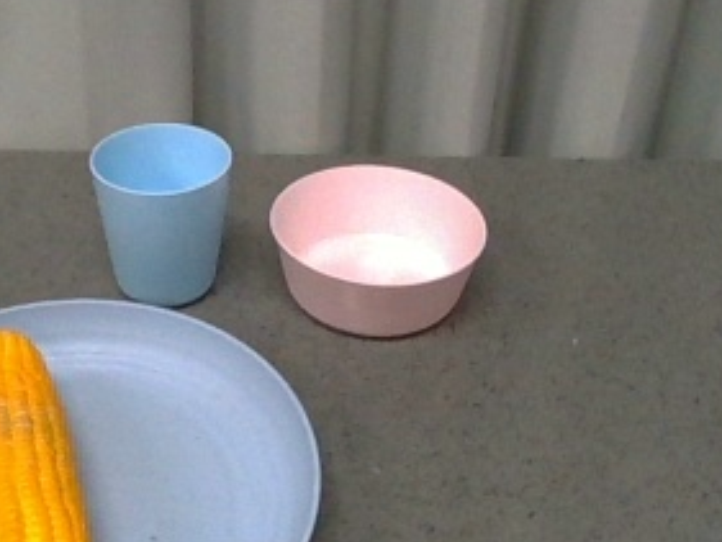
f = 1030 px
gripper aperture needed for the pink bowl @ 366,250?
The breadth of the pink bowl @ 366,250 is about 11.3 cm.
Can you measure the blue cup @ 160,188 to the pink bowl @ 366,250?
The distance of the blue cup @ 160,188 from the pink bowl @ 366,250 is about 13.0 cm.
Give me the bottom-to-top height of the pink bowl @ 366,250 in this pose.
As it sits, the pink bowl @ 366,250 is 4.2 cm tall.
